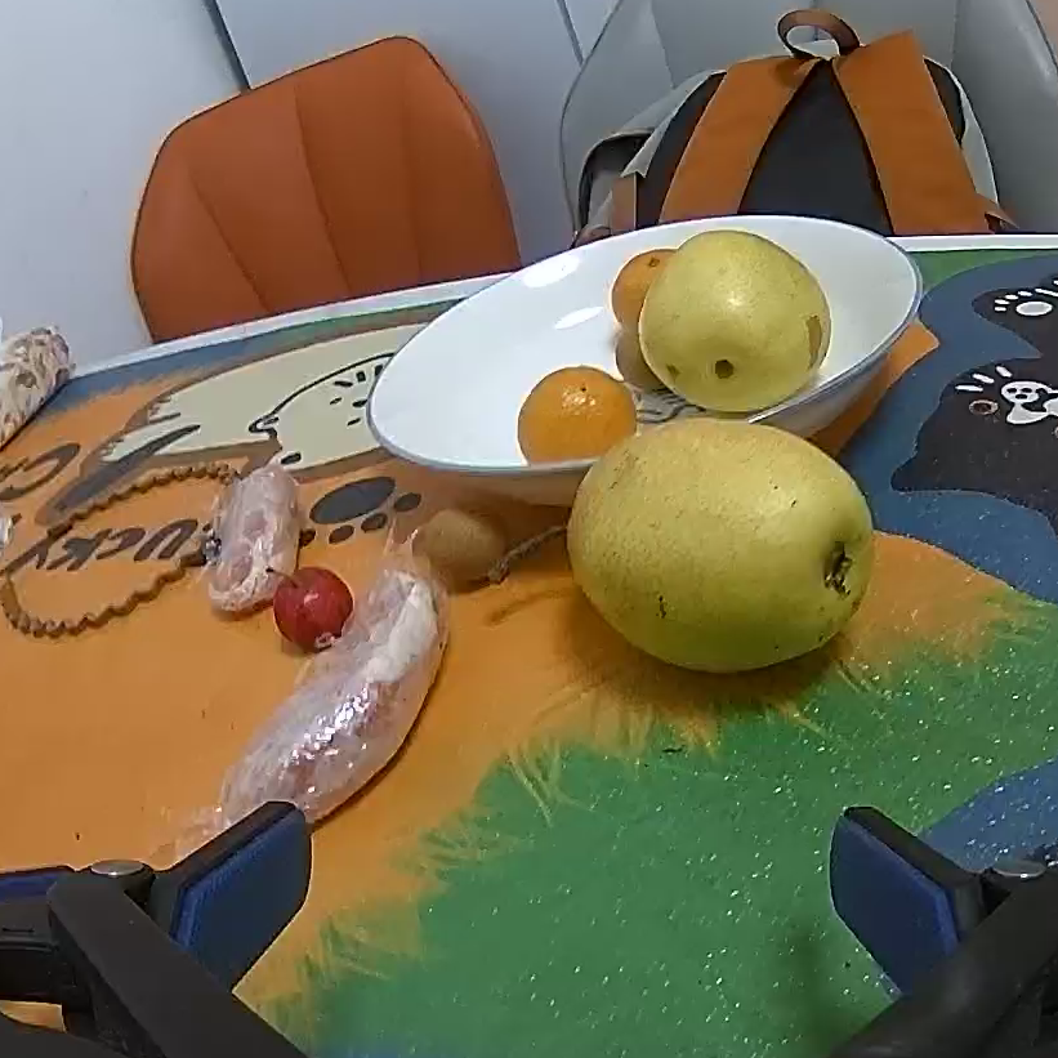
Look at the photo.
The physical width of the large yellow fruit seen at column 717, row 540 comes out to 7.4 cm.
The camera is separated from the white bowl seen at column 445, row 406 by 37.5 cm.
